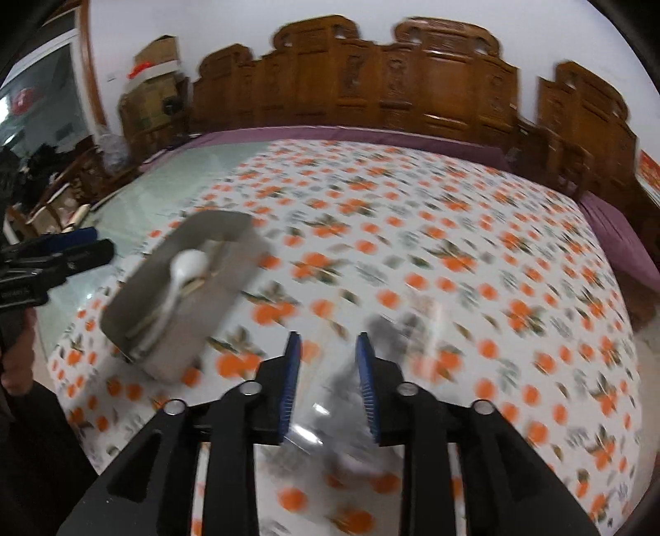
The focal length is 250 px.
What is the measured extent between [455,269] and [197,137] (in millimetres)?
1854

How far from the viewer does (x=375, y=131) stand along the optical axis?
1015 millimetres

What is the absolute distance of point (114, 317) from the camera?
0.705ft

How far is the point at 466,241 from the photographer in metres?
0.30

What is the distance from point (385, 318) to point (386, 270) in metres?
0.07

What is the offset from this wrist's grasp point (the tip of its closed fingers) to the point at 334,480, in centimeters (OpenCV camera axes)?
(0.4, 11.2, 1.4)

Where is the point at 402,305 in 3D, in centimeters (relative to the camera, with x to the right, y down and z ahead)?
(7.4, 2.7, 24.5)

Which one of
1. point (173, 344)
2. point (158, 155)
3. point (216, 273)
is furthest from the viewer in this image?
point (158, 155)

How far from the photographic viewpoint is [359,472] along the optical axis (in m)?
0.15

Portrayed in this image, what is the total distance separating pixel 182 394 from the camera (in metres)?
0.19

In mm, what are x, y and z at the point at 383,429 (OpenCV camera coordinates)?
(16, 44, 64)

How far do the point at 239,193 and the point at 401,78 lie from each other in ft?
3.39

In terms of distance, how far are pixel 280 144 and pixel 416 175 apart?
39.6 cm

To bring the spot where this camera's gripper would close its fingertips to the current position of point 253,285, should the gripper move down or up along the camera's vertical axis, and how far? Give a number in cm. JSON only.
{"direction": "up", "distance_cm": 2.9}

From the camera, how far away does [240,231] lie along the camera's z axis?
0.31 m

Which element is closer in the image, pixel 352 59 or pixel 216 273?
pixel 216 273

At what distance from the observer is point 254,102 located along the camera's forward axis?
1.25 meters

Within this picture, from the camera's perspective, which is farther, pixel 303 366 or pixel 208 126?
pixel 208 126

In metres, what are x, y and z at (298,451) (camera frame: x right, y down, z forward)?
(-0.023, 0.132, 0.161)

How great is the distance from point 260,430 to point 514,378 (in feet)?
0.75

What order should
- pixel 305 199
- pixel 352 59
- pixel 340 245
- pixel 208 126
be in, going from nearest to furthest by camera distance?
pixel 340 245 → pixel 305 199 → pixel 352 59 → pixel 208 126

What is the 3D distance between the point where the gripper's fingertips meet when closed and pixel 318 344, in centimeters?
9.9

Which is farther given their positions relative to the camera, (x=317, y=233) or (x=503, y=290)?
(x=317, y=233)

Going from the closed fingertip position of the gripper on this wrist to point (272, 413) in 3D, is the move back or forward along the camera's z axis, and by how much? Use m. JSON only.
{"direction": "back", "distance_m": 0.059}

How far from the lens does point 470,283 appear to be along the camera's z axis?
256mm

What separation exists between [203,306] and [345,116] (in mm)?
1241

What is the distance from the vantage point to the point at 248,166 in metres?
0.54
